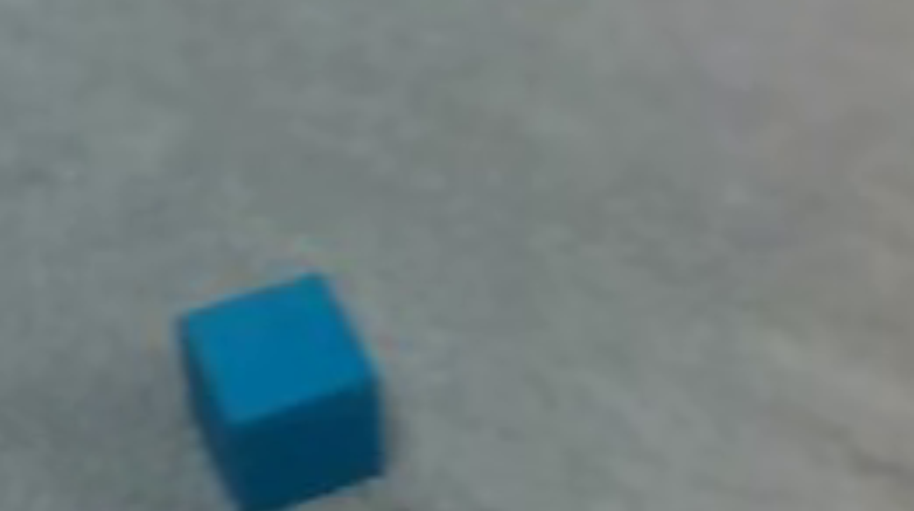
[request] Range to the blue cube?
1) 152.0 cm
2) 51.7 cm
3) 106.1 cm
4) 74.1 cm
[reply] 2)
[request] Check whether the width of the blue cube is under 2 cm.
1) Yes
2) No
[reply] 2)
